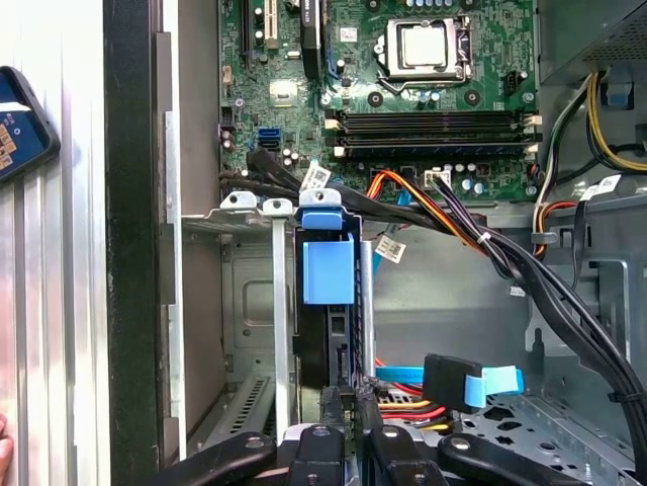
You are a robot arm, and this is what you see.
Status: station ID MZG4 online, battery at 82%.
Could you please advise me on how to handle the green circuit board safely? Disconnect the power, ground yourself against static, and hold the board only by its edges.
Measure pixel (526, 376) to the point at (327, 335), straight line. 23.3 centimetres
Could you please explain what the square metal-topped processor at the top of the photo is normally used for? It carries out the computer's instructions and calculations.
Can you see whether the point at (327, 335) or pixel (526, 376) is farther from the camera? pixel (526, 376)
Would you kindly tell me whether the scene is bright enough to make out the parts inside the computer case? Yes, it is well lit.
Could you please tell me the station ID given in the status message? MZG4
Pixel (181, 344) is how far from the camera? 15.8 centimetres
